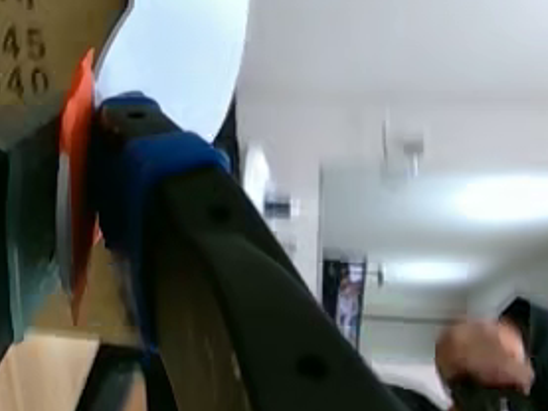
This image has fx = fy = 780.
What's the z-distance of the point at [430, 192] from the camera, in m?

2.638 m

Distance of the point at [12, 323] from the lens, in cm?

10.2 cm

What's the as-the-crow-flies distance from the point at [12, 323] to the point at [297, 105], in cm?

252.0 cm

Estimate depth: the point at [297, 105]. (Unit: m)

2.595 m

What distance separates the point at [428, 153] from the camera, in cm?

253.8 cm

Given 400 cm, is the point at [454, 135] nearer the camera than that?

yes

